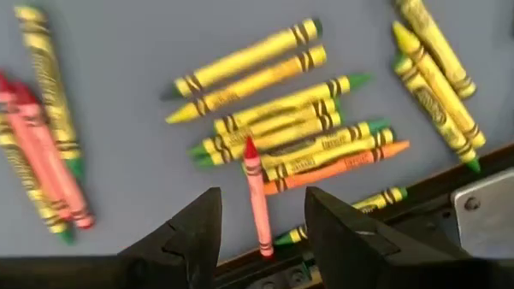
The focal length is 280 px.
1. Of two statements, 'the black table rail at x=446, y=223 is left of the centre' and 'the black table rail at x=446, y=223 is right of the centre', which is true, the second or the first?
the second
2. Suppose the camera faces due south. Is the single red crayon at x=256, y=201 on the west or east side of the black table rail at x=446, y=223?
east
